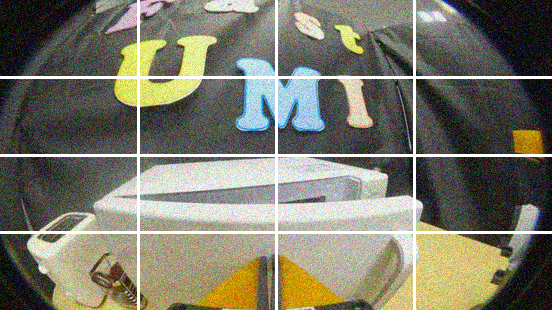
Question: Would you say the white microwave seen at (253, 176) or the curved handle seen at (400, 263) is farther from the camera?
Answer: The white microwave

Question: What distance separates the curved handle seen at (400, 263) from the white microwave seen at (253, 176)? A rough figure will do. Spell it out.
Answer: Twenty-three centimetres

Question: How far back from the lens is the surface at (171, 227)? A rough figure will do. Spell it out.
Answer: Twelve centimetres

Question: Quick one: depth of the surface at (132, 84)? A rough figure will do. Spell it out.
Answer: Forty-one centimetres

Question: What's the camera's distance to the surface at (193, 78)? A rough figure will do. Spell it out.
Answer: Fifty-one centimetres

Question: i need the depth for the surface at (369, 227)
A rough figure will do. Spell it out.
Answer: Fourteen centimetres

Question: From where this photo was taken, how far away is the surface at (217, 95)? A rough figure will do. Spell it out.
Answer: Fifty-five centimetres

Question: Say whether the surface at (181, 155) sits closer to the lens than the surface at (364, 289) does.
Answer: Nope

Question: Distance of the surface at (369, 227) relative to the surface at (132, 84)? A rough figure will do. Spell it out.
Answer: Sixty-seven centimetres

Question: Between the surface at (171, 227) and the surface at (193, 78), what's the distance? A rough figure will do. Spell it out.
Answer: Fifty-five centimetres

